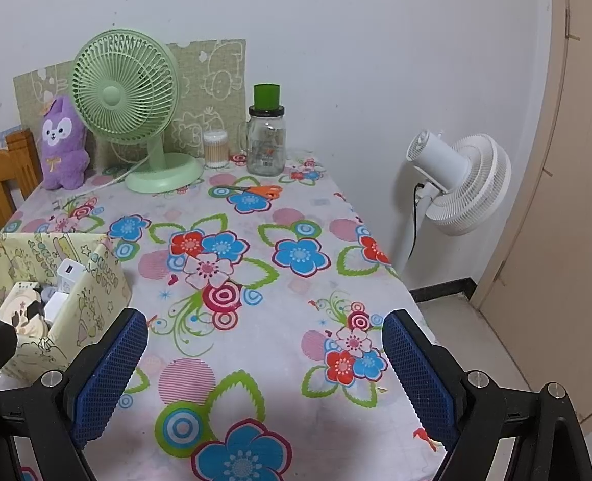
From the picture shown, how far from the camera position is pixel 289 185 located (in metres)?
0.619

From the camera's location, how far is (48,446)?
4.1 centimetres

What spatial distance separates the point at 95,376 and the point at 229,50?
0.709 meters

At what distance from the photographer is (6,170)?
544 millimetres

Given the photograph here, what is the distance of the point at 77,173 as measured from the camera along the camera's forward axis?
0.568m

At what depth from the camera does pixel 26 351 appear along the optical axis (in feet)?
0.587

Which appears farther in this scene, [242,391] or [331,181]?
[331,181]

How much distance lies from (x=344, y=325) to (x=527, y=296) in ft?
3.695

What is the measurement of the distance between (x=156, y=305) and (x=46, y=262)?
0.519 feet

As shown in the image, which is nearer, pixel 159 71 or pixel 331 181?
pixel 159 71

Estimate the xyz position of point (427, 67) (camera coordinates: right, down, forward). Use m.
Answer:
(0.372, -0.463, 0.711)

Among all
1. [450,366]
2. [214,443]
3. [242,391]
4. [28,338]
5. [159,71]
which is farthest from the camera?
[159,71]

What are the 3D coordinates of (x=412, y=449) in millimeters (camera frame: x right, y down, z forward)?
(111, 191, 228)

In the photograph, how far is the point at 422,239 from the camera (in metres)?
1.097

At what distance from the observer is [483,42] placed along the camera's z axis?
0.683 m

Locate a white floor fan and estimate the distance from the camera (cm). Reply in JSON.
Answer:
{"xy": [461, 183], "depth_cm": 70.8}

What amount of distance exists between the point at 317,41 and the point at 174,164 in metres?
0.436

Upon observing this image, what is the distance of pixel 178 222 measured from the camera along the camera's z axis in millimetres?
496
